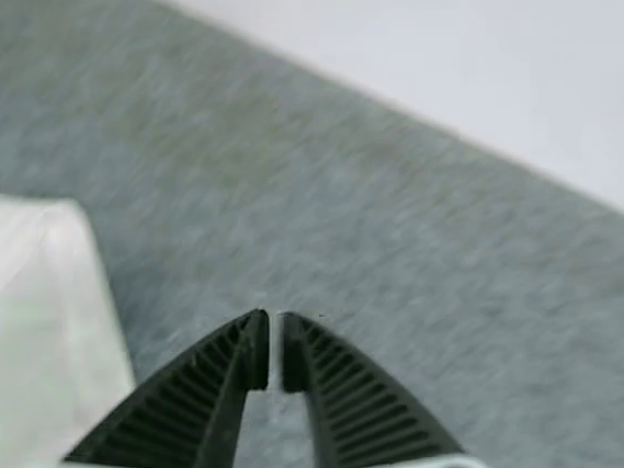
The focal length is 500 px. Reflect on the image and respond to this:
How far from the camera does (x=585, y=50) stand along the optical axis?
34.8cm

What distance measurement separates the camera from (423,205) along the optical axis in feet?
1.156

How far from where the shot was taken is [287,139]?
0.354 metres

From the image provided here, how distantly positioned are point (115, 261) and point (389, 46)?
0.867ft

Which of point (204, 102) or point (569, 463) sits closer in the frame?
point (569, 463)

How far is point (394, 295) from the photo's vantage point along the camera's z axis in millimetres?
301

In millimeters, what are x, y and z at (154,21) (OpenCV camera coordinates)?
(-125, -169, 393)

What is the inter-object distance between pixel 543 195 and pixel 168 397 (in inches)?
14.66

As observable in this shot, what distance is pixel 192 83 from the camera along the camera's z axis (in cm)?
36.1

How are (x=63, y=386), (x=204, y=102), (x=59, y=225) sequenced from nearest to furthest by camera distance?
1. (x=63, y=386)
2. (x=59, y=225)
3. (x=204, y=102)

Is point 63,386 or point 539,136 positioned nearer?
point 63,386

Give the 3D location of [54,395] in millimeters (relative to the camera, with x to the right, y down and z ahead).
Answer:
(-113, 71, 221)

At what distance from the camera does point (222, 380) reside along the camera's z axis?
0.102 m

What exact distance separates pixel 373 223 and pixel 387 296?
0.055m

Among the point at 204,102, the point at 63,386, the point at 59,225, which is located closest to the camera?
the point at 63,386

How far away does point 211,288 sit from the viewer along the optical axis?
270 millimetres

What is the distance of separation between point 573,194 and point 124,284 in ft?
1.143

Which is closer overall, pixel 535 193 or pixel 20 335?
pixel 20 335

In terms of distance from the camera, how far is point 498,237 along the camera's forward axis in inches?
13.95

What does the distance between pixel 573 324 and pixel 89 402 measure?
288 millimetres

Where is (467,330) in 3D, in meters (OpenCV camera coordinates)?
(0.093, 0.058, 0.301)

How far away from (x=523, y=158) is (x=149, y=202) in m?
0.303

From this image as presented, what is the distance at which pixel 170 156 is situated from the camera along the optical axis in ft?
1.036
